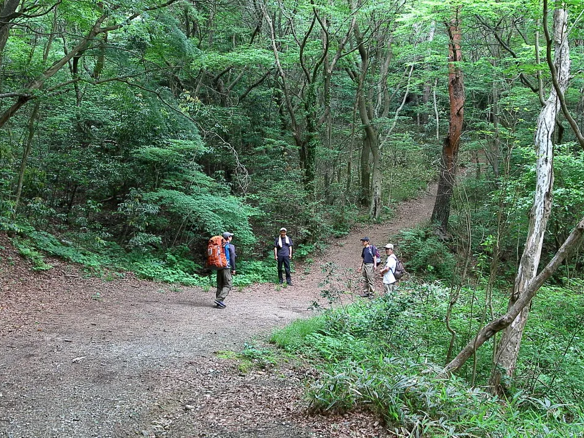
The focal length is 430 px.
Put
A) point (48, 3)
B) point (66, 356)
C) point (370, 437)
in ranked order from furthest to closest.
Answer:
point (48, 3) > point (66, 356) > point (370, 437)

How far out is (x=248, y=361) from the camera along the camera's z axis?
5826mm

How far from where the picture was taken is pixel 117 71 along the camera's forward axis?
45.0 ft

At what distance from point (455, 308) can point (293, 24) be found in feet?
48.7

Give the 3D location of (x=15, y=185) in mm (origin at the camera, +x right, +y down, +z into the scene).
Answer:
(-7694, -938, 12141)

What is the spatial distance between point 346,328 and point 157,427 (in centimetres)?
377

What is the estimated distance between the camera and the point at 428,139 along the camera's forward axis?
27.7 metres

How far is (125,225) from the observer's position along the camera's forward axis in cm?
1443

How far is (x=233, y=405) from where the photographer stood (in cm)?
458

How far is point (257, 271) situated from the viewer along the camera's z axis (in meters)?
14.5

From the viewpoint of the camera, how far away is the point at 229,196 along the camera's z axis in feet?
47.0

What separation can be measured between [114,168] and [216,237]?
6.03 metres

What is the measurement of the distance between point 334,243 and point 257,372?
1326cm

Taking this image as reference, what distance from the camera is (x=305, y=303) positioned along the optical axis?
10.9 m

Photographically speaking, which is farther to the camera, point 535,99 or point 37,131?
point 535,99

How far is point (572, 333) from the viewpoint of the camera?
754cm

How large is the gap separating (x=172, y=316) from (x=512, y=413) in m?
6.27

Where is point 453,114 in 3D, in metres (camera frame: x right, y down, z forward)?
(5.92, -3.82, 15.46)

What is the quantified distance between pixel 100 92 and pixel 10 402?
11.9m

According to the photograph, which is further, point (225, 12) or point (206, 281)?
point (225, 12)

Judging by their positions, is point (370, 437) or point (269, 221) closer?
point (370, 437)

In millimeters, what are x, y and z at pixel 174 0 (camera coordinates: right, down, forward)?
(-2927, -5458, 10787)

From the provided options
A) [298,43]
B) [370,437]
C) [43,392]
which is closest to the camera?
[370,437]
